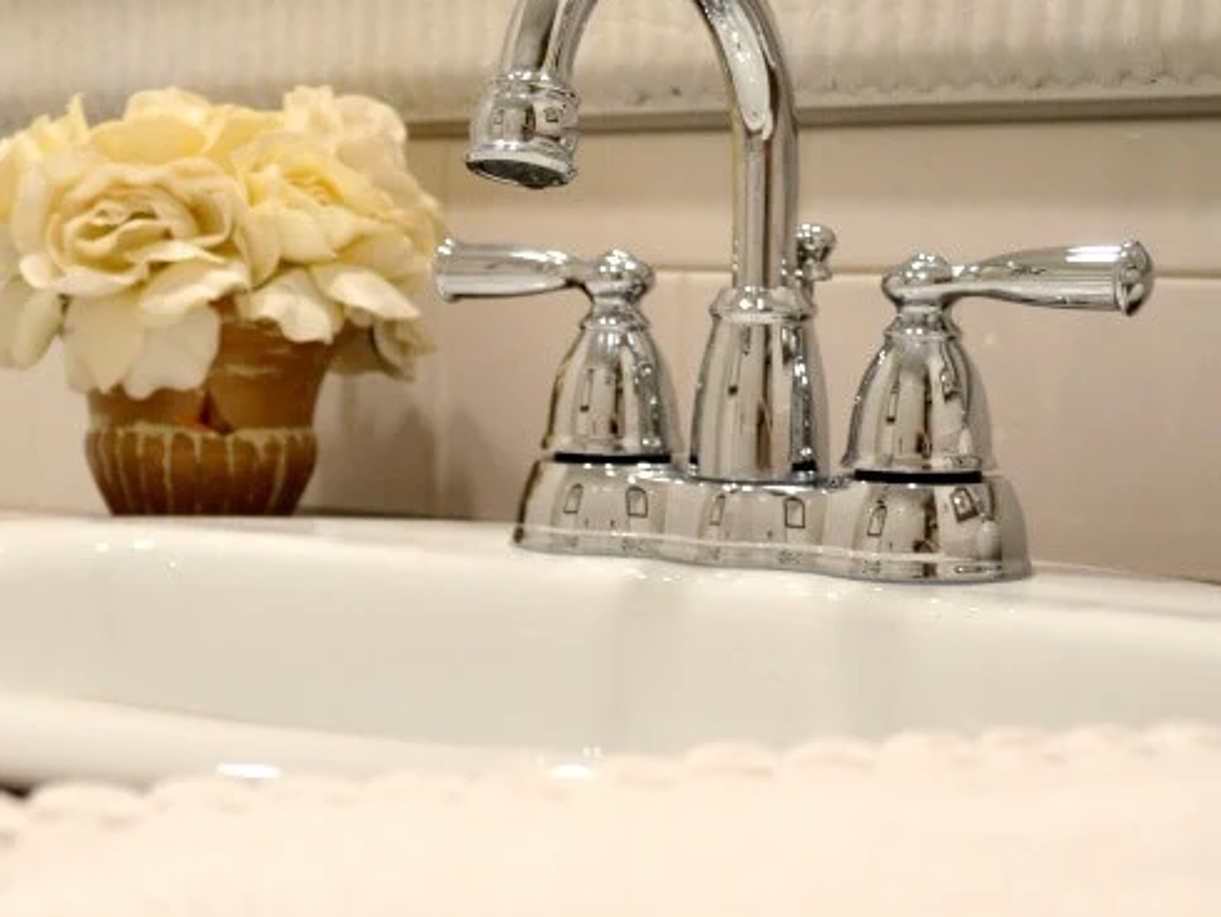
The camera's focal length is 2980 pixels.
[request] whats closer to the camera the faucet handle @ x=938, y=360 or the gold ceramic vase
Format: JSON
[reply] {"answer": "faucet handle"}
[request] Judging from the image, how far is the bouquet of cream roses @ x=195, y=235 from the gold ceramic vase @ x=215, y=432? (in cm) Format: JSON
[reply] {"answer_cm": 7.5}
[request] Camera-to-curved faucet spout range? (in cm) Format: JSON
[reply] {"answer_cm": 90.6}
[request] Among the gold ceramic vase and the faucet base plate, which one is larger lengthwise? Format: JSON
[reply] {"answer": "faucet base plate"}
[request] How long is the faucet handle @ x=938, y=360 please? (in cm) Format: JSON
[reply] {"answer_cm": 10.7}
